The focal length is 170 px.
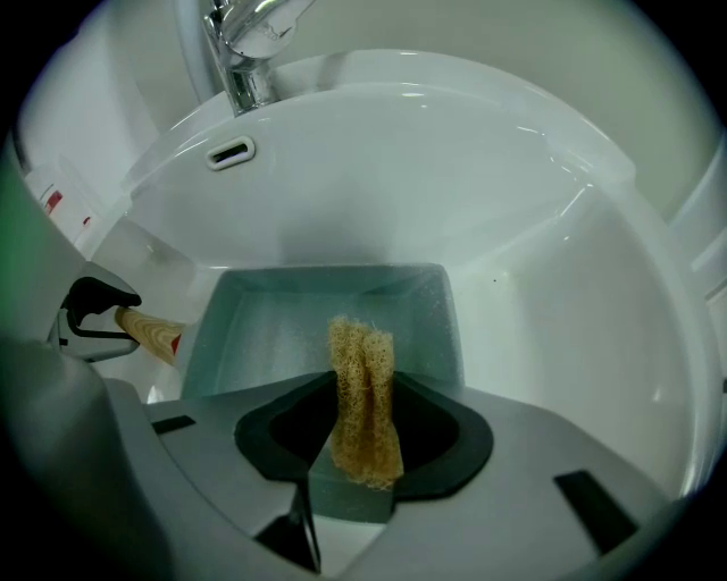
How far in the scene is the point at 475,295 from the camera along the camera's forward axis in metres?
0.14

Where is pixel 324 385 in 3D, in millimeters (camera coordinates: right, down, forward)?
(-21, 50, 82)

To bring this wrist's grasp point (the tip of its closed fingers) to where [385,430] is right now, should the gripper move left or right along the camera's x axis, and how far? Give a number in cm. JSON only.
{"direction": "right", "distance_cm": 2.1}

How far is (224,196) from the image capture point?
0.12 m

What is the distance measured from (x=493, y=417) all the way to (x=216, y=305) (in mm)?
203

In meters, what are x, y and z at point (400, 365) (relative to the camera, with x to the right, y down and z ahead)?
(0.027, 0.058, 0.122)

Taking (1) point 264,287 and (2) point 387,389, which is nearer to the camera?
(2) point 387,389

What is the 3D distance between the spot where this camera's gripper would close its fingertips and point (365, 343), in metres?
0.02

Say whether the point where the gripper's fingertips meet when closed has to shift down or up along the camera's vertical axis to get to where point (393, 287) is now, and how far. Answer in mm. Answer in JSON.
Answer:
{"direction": "up", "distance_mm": 54}

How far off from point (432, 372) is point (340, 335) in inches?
2.56

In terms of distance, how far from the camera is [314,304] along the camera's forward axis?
0.502 ft

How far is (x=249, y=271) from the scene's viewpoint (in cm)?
14.0

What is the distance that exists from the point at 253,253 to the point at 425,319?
7.17 inches

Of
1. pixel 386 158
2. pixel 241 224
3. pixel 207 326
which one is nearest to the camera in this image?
pixel 386 158

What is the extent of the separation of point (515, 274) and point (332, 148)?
7.35 inches

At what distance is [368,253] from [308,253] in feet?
0.19

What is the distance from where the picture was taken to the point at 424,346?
0.11 m

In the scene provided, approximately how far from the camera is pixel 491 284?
14.4 cm

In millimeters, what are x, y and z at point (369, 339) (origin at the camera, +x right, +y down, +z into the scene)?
(4, 32, 106)

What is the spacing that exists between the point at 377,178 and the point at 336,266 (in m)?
0.07

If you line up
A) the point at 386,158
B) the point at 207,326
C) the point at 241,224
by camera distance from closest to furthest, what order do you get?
the point at 386,158 → the point at 207,326 → the point at 241,224

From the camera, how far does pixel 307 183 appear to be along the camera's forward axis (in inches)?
4.29

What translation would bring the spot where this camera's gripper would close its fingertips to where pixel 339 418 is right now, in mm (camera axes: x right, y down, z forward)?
(-9, 28, -14)

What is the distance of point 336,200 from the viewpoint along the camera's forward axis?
11.7 centimetres

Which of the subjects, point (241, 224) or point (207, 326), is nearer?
point (207, 326)

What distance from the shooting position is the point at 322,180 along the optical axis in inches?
4.21
